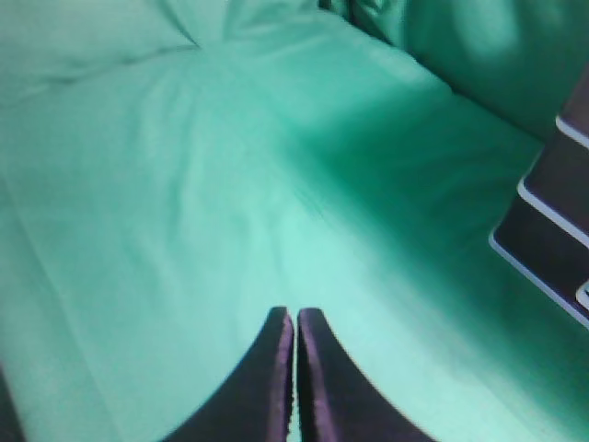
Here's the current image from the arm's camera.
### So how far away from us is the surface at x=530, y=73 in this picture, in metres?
0.677 m

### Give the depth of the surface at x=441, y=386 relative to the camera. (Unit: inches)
17.9 in

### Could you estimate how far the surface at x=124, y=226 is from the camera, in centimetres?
58.1 cm

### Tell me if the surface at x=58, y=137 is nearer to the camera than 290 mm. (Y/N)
N

